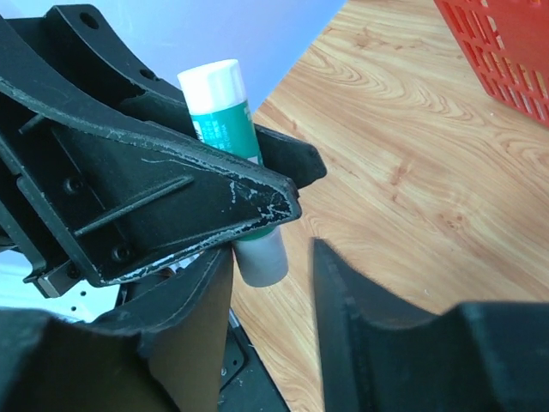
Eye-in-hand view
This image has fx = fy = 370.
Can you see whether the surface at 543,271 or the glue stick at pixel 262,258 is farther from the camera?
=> the surface at 543,271
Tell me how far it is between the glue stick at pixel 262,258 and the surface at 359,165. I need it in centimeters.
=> 38.0 centimeters
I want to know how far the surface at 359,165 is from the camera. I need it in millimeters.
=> 490 millimeters
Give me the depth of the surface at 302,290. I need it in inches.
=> 18.2 inches
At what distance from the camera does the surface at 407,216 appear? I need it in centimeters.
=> 42.0 centimeters
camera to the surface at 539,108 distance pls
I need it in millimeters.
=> 338 millimeters
